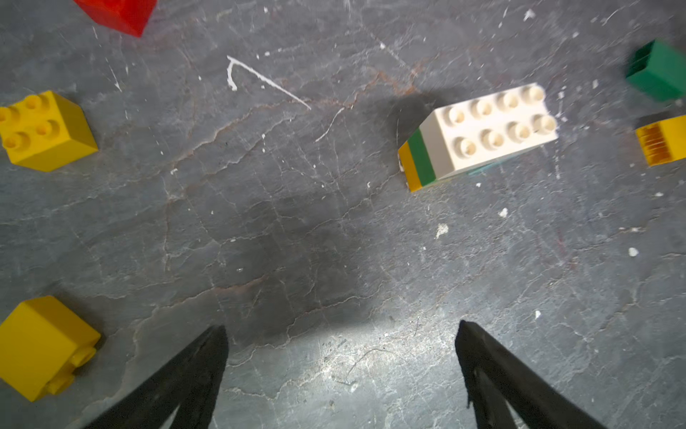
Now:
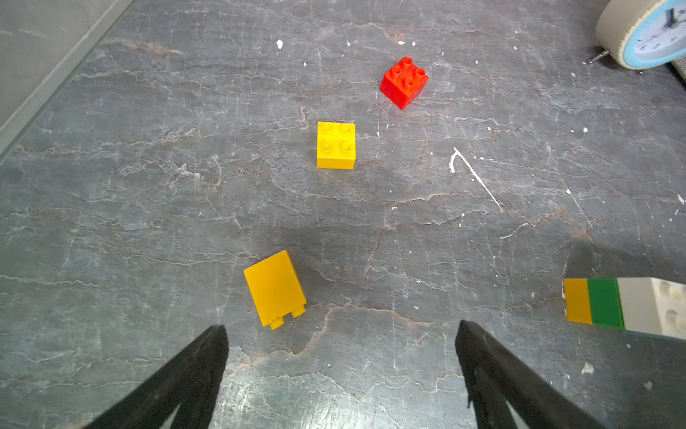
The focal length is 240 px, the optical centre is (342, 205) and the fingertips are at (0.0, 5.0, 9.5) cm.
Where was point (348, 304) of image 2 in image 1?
[156, 310]
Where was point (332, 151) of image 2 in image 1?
[29, 144]
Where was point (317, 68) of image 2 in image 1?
out of view
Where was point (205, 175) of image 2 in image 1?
out of view
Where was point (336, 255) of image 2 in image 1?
[118, 265]
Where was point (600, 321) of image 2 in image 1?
[424, 181]
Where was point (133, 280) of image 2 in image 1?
out of view
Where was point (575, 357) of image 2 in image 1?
[427, 225]
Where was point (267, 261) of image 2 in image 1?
[3, 326]
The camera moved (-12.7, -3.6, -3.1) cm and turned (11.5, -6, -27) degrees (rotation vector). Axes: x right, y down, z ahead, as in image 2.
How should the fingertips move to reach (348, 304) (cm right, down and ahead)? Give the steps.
Match in image 1: (156, 310)
Lens distortion: small
Corrected for the turn = (156, 310) rotated by (-11.5, 6, 27) degrees = (145, 266)
Parallax in x = 145 - 348 = -203 px
Pixels from centre = 145 - 342 = -197 px
Depth = (focal length * move right - pixels from centre * move ahead) / parallax = (240 * (-12.7) - (-197) * (-3.1)) / (-203) = (-3048 - 610.7) / (-203) = -3658.7 / (-203) = 18.0 cm
Right of the camera ~ 0.4 cm
Down from the camera ~ 7.0 cm
From the fingertips = (right, down, depth) - fingertips = (0.4, 7.0, 18.0) - (0.0, 5.0, 9.5) = (0.4, 2.0, 8.5) cm
Would closing now pinch that exact spot? no
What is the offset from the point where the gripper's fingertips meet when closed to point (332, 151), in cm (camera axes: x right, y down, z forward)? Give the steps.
Match in image 1: (29, 144)
Lens distortion: small
Corrected for the turn = (29, 144) rotated by (-11.5, 6, 27) degrees = (146, 90)
Parallax in x = 146 - 332 = -186 px
Pixels from centre = 146 - 342 = -196 px
Depth = (focal length * move right - pixels from centre * move ahead) / parallax = (240 * (-12.7) - (-196) * (-3.1)) / (-186) = (-3048 - 607.6) / (-186) = -3655.6 / (-186) = 19.7 cm
Right of the camera ~ -0.8 cm
Down from the camera ~ -4.1 cm
From the fingertips = (right, down, depth) - fingertips = (-0.8, -4.1, 19.7) - (0.0, 5.0, 9.5) = (-0.8, -9.1, 10.2) cm
Would closing now pinch that exact spot? no
